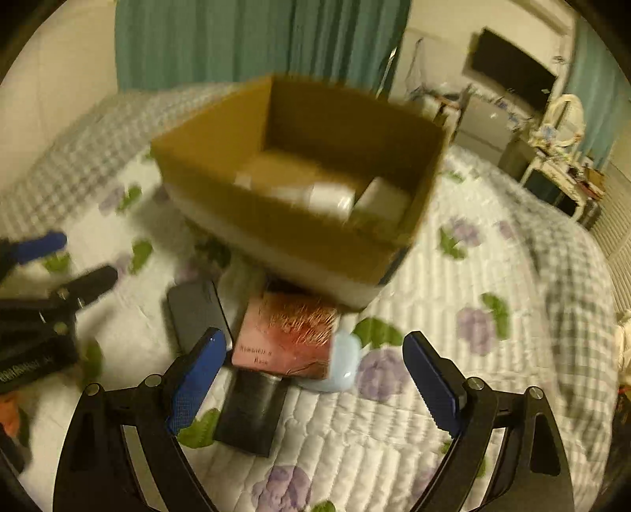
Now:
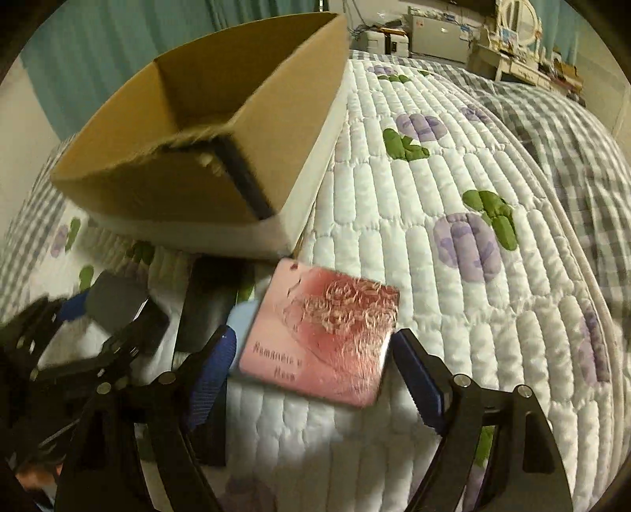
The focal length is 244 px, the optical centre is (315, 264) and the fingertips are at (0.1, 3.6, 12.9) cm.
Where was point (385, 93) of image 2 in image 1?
[444, 190]
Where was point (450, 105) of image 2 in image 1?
[488, 217]
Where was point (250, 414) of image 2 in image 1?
[303, 416]
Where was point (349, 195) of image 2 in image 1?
[408, 272]
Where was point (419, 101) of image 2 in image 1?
[467, 206]
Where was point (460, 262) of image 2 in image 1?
[470, 339]
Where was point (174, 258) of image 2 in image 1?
[250, 271]
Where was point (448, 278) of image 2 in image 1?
[461, 347]
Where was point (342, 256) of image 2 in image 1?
[395, 316]
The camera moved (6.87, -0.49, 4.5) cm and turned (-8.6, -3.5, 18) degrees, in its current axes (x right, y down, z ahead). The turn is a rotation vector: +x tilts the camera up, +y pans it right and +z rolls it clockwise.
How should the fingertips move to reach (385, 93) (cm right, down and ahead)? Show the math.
Match in image 1: (444, 190)
Lens distortion: too large to triangulate
Depth by eye ≈ 21.0 cm
Right of the camera ≈ 7.7 cm
Down from the camera ≈ -18.8 cm
Offset = (right, down, depth) - fingertips = (7.7, -18.8, 21.0) - (0.1, 3.6, 12.9) = (7.6, -22.4, 8.1) cm
Between the fingers? no
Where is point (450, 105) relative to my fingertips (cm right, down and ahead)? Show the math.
Match in image 1: (488, 217)
Lens distortion: too large to triangulate
Depth by eye ≈ 18.1 cm
Right of the camera ≈ 13.9 cm
Down from the camera ≈ -16.3 cm
Offset = (right, down, depth) - fingertips = (13.9, -16.3, 18.1) - (0.1, 3.6, 12.9) = (13.8, -19.9, 5.2) cm
Between the fingers? no
